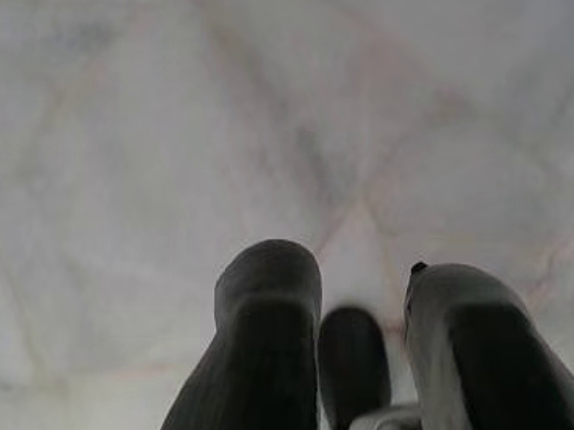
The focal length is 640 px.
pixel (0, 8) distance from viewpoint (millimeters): 677
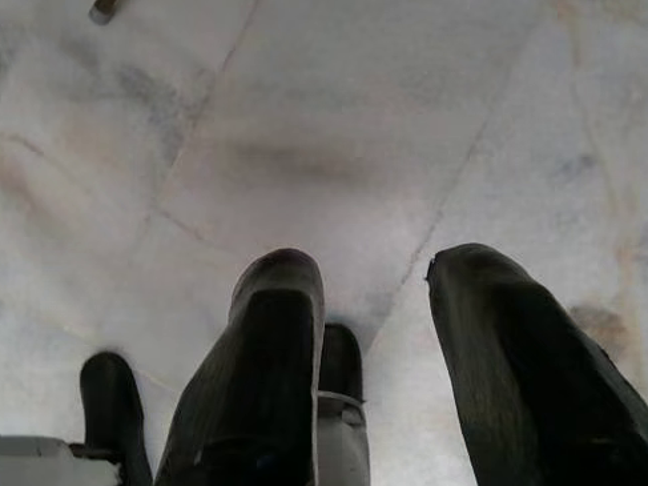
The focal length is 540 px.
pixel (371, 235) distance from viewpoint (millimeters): 639
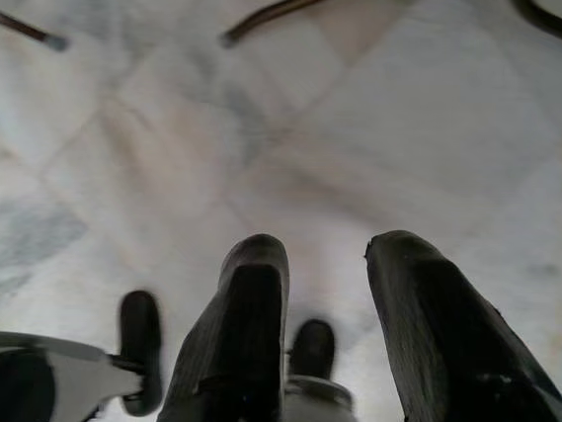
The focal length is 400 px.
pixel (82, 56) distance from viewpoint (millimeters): 756
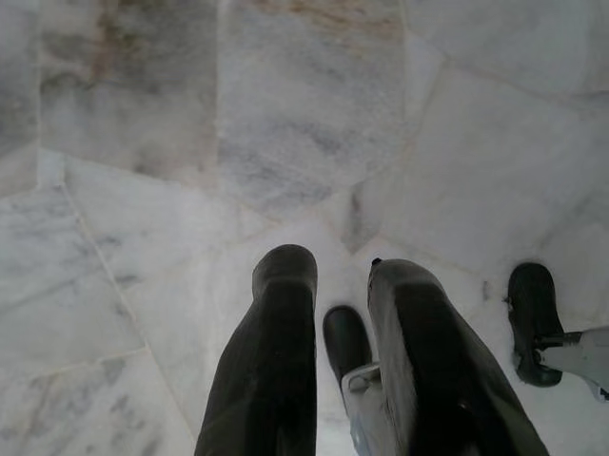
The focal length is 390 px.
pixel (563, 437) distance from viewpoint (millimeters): 623
